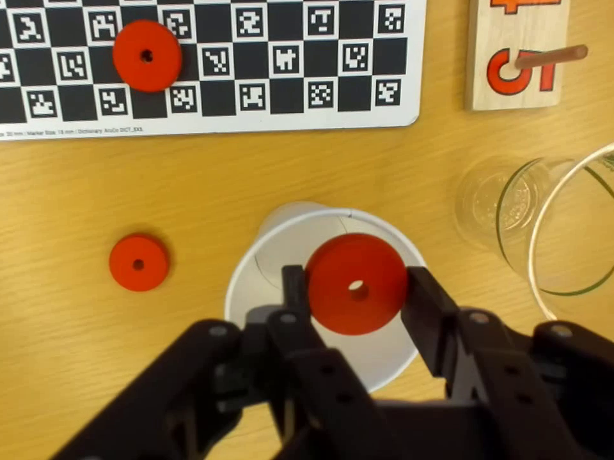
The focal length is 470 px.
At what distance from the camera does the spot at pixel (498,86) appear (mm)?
approximately 286 mm
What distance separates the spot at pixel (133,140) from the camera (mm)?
approximately 275 mm
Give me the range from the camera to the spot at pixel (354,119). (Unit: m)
approximately 0.284 m
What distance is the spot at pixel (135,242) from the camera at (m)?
approximately 0.279 m
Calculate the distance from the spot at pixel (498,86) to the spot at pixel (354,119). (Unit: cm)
approximately 8.6 cm
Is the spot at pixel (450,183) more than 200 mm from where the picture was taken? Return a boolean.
true
